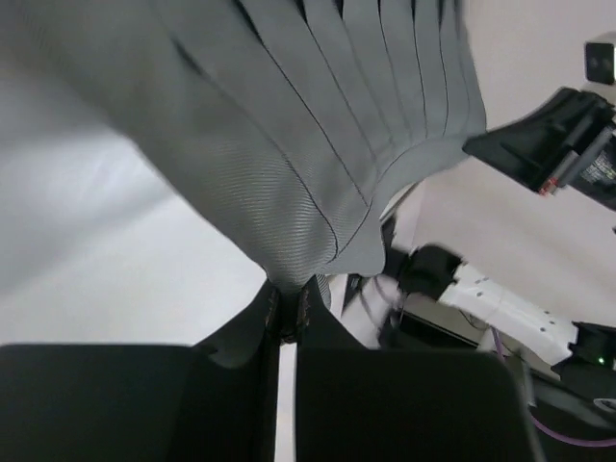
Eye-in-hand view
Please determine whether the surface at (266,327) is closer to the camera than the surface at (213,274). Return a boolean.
True
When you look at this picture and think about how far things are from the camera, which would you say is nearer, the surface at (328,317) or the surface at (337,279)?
The surface at (328,317) is closer to the camera.
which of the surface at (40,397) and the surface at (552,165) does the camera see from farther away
The surface at (552,165) is further away.
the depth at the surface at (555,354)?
Close to 55.3 cm.
